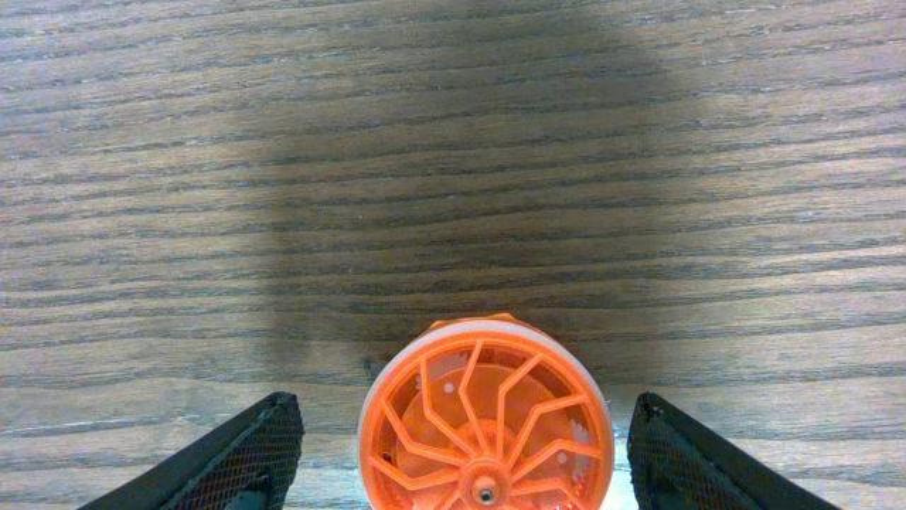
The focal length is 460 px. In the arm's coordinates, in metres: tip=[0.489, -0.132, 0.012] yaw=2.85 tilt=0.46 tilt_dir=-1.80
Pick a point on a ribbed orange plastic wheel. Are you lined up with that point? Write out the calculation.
Ribbed orange plastic wheel: at (487, 411)
Going straight down, the gripper lands at: (452, 418)
Gap right in the image ~ 0.007 m
Gap up in the image ~ 0.003 m
Image right, in the arm's axes = (cos(yaw), sin(yaw)) = (cos(2.85), sin(2.85)) = (-0.958, 0.287)
Image up, in the arm's axes = (-sin(yaw), cos(yaw)) = (-0.287, -0.958)
Move = gap right * image right + gap up * image up = 0.007 * (-0.958, 0.287) + 0.003 * (-0.287, -0.958) = (-0.008, -0.001) m
Goal = tip + move = (0.489, -0.132) + (-0.008, -0.001) = (0.481, -0.133) m
Distance to move = sqrt((-0.008)**2 + (-0.001)**2) = 0.008 m
Lined up (within 0.02 m)? 0.008 < 0.02, so yes
